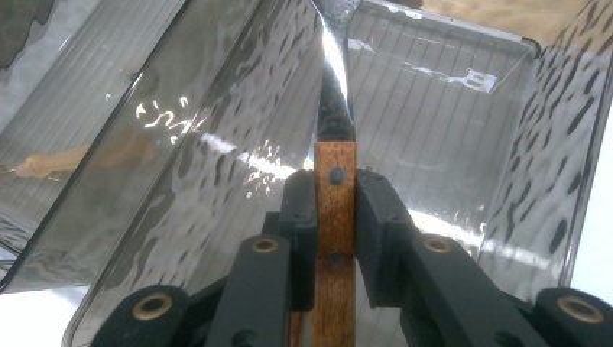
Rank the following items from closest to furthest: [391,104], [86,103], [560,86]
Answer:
[560,86] < [391,104] < [86,103]

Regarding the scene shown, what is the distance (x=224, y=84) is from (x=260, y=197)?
0.078m

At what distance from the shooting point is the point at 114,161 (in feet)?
0.491

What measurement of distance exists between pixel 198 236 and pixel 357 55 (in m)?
0.160

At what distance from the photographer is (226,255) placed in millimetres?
191

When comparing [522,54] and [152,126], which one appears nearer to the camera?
[152,126]

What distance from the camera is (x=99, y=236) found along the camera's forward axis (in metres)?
0.159

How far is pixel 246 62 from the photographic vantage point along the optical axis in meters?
0.158

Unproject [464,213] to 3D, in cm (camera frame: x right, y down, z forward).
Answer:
(9.4, 2.3, 18.5)

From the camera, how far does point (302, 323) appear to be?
90 millimetres

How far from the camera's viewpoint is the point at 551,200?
12.8 centimetres

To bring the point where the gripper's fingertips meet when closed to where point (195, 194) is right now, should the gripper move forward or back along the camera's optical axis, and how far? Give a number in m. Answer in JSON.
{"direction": "forward", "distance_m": 0.045}

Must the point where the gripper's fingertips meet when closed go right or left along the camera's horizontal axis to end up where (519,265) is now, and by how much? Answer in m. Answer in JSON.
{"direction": "right", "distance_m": 0.082}

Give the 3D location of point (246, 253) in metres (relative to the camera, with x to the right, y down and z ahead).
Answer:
(-0.012, 0.017, 0.065)

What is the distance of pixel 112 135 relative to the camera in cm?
14.2

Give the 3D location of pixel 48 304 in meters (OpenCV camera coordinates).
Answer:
(-0.162, 0.082, 0.196)

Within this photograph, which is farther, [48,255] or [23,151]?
[23,151]

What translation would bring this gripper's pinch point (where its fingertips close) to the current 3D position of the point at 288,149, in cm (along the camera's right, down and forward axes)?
(-2.0, -2.2, 9.5)

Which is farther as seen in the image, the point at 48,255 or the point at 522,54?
the point at 522,54

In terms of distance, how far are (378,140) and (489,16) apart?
0.373 feet

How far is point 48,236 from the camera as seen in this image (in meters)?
0.132

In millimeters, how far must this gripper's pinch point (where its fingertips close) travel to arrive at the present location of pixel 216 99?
73

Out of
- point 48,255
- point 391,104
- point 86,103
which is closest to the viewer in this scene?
point 48,255

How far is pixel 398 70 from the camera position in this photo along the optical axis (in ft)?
0.707

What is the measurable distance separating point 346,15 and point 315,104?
128mm

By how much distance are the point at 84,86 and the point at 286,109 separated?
0.522 feet

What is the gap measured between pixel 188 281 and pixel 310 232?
145mm
